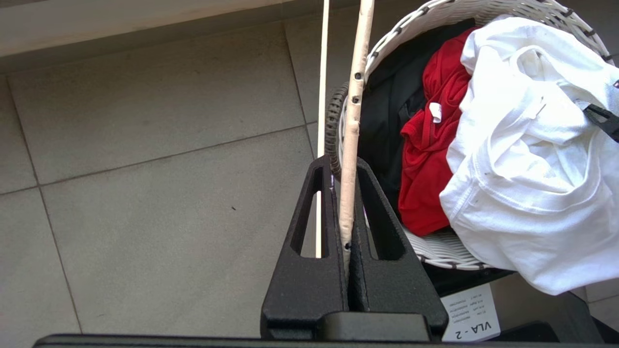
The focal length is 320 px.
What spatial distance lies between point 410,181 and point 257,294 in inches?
18.74

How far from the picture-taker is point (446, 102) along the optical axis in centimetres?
39.1

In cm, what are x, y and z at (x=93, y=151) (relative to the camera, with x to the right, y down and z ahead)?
(-46.6, -5.4, 67.3)

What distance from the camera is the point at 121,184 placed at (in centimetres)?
68.3

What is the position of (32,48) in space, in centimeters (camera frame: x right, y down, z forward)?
(-50.9, -23.4, 57.6)

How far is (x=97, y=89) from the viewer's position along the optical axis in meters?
0.66

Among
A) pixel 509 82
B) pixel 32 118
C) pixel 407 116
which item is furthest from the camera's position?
pixel 32 118

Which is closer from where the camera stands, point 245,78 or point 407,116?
point 407,116

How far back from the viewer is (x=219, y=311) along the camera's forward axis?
71.8cm

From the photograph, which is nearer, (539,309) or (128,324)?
(539,309)

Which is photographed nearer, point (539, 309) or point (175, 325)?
point (539, 309)

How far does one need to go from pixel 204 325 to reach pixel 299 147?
45.7 centimetres

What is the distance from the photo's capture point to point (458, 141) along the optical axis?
0.34m

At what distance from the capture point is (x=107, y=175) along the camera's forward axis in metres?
0.68

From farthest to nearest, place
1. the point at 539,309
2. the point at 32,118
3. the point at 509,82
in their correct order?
the point at 32,118, the point at 539,309, the point at 509,82

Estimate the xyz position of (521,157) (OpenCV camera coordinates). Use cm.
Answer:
(21.0, -1.8, 31.5)

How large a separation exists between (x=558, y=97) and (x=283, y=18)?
54.4cm

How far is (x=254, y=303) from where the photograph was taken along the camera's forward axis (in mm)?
724

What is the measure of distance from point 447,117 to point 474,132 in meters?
0.07

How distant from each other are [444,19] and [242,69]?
16.71 inches

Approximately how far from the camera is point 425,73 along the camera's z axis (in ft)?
1.37

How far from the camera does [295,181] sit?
28.15 inches

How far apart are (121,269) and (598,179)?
0.83m
